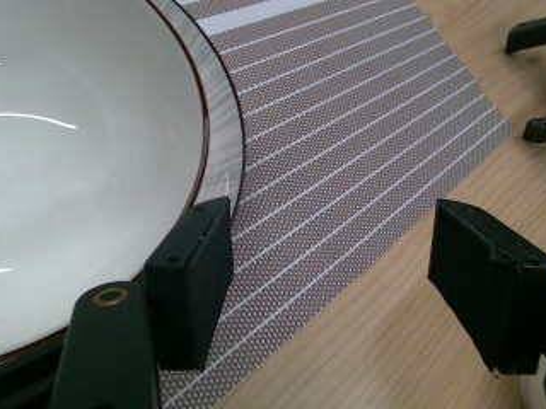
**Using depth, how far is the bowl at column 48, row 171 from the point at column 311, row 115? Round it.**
13 cm

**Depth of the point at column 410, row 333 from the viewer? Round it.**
19 cm

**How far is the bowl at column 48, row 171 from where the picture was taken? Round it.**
15 cm

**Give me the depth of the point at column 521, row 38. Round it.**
29 cm

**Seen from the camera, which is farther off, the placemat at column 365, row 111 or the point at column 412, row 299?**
The placemat at column 365, row 111

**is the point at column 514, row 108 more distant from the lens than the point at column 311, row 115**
Yes

